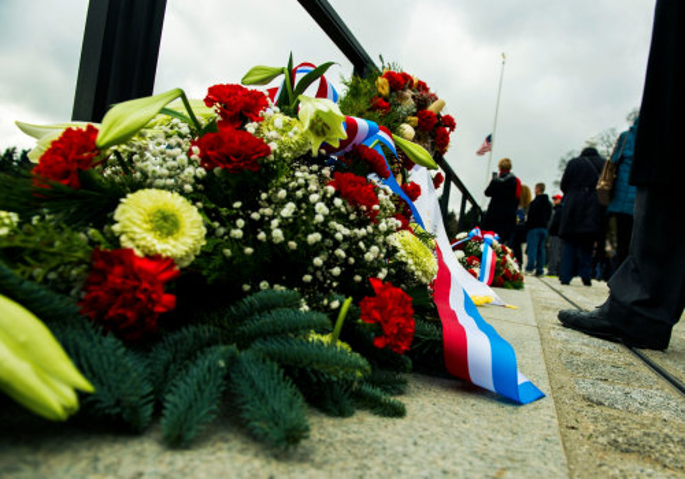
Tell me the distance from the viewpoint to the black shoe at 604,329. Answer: Approximately 1590mm.
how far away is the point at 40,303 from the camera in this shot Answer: Approximately 736mm.
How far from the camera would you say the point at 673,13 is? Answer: Approximately 1421mm.
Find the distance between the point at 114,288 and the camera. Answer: Approximately 778mm.
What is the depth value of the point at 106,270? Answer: Approximately 793mm.
